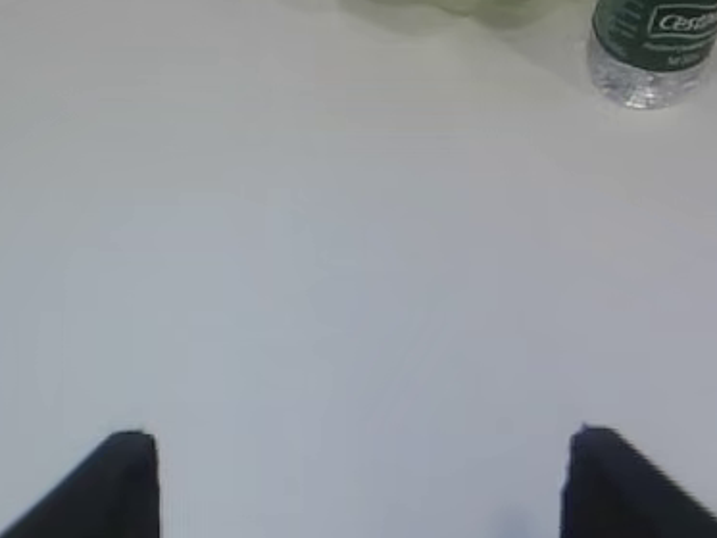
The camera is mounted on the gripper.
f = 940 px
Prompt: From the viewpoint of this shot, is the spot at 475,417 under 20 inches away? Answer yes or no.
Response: Yes

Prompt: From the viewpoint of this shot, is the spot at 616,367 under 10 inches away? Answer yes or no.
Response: No

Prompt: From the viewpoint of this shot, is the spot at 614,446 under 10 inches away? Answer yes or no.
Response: Yes

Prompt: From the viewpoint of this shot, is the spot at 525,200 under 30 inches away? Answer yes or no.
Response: Yes

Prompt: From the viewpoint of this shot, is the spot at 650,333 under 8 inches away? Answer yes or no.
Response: No

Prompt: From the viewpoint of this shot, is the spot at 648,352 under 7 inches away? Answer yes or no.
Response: No

